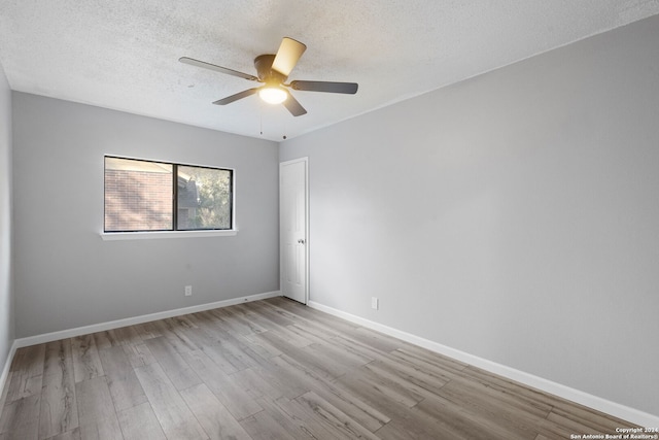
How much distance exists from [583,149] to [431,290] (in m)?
1.69

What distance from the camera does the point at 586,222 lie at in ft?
7.20

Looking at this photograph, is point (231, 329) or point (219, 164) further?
point (219, 164)

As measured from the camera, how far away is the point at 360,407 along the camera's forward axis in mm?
2203

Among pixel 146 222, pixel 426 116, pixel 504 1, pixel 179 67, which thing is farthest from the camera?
pixel 146 222

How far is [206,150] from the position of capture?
14.3ft

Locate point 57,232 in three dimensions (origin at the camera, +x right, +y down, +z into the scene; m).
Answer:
(-2.91, 0.13, 3.29)

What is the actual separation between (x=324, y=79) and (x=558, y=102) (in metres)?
1.87

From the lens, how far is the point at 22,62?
2.52 metres

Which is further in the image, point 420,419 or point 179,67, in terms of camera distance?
point 179,67

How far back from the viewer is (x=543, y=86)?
2.37 meters

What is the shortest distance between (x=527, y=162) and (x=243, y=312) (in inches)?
147

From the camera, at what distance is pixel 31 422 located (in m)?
2.04

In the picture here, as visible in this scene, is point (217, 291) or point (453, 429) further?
point (217, 291)

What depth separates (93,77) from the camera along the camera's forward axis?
2.81m

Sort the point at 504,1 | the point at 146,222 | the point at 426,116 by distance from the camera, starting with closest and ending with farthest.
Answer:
the point at 504,1 → the point at 426,116 → the point at 146,222

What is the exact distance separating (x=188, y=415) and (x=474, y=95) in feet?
11.2

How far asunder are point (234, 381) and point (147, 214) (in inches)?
98.7

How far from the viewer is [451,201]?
293cm

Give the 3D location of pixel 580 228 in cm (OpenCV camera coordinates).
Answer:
(180, 6, 222)

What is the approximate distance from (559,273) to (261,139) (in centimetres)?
421

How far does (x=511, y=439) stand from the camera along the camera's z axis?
1894mm

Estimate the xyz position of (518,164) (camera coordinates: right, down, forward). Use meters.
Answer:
(1.53, -0.45, 2.51)
